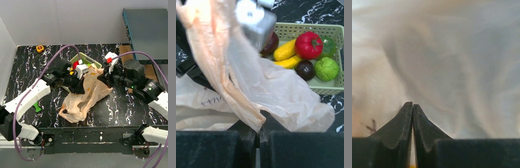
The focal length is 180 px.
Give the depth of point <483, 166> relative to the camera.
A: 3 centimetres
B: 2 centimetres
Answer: A
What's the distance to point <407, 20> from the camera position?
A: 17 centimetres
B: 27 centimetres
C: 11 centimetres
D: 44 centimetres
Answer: B
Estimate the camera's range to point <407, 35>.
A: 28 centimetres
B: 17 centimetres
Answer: A
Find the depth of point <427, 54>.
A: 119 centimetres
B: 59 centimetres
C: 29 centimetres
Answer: C
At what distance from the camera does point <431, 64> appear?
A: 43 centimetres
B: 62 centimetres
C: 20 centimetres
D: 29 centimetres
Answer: D
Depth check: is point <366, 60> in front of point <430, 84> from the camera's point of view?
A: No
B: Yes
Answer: B
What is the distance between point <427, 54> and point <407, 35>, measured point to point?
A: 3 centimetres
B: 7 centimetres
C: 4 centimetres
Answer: C
